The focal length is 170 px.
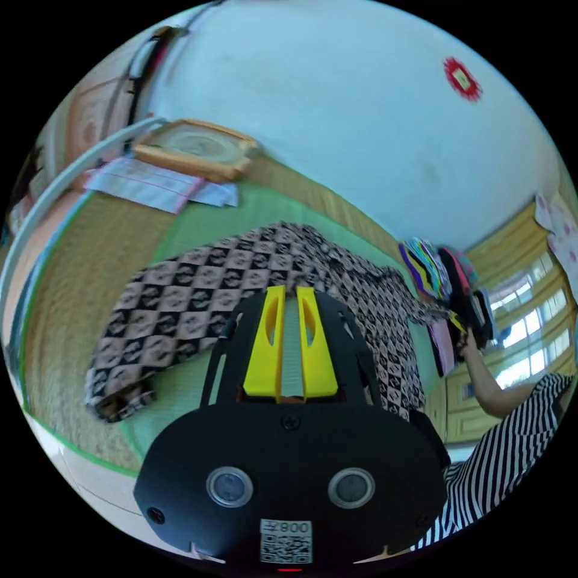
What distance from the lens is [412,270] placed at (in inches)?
37.16

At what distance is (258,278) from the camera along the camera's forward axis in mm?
295

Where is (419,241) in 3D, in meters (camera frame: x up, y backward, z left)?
(0.362, -0.923, -0.856)

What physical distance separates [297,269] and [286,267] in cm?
2.9

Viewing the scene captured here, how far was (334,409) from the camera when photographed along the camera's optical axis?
50mm

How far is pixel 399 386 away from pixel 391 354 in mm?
106

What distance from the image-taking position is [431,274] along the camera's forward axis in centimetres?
84.8

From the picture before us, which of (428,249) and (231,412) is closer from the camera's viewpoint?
(231,412)

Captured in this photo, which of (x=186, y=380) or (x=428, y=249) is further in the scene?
(x=428, y=249)

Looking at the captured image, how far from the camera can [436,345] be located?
29.29 inches

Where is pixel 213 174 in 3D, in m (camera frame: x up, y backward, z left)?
(0.335, -0.370, 0.224)

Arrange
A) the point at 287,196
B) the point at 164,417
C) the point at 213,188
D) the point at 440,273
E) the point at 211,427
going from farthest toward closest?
the point at 440,273 > the point at 287,196 > the point at 213,188 > the point at 164,417 > the point at 211,427

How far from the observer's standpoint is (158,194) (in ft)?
0.949

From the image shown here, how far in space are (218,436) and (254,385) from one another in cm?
2.6

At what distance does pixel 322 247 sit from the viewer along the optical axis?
0.480m

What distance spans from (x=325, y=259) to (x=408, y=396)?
53.2 centimetres

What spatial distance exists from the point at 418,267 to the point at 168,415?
4.226 feet

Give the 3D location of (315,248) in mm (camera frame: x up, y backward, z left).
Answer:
(127, -453, -58)

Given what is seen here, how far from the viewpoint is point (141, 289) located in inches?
6.59

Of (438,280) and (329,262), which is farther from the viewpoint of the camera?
(438,280)

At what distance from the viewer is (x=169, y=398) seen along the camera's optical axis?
173 mm

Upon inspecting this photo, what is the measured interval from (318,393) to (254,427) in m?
0.029

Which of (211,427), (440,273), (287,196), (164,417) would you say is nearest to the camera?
(211,427)
